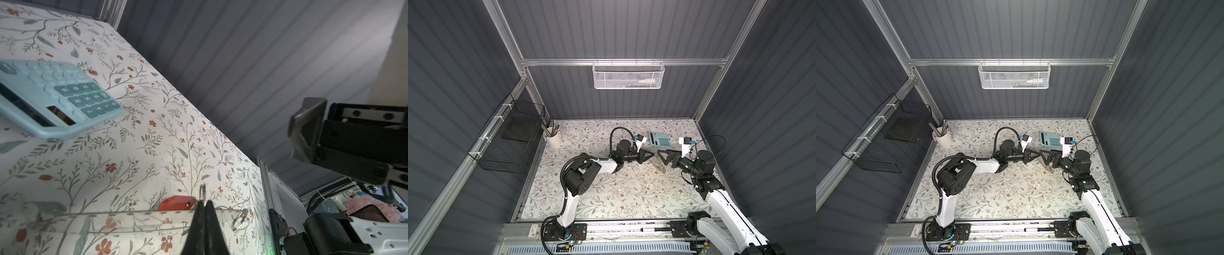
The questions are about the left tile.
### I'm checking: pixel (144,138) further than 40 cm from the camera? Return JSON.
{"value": false}

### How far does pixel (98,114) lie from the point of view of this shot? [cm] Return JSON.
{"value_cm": 22.3}

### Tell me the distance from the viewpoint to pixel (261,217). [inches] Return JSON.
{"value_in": 14.8}

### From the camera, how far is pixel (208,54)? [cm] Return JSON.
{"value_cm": 47.8}

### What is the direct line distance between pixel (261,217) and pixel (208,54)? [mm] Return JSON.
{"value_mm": 479}

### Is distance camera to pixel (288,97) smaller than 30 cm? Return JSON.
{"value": false}

